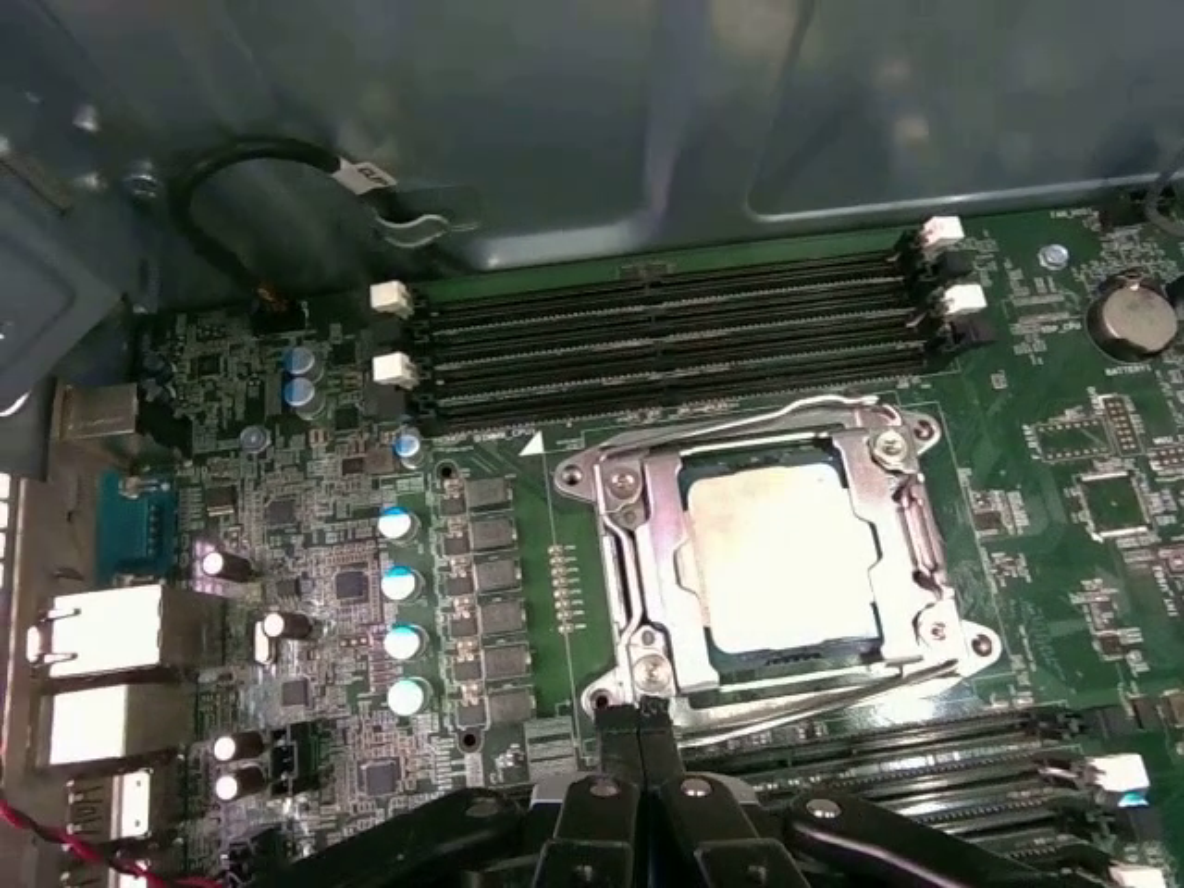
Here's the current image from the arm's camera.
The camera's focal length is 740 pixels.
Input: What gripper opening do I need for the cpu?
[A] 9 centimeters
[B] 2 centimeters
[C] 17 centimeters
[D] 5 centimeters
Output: [D]
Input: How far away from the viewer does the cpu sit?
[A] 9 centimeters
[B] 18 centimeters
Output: [B]
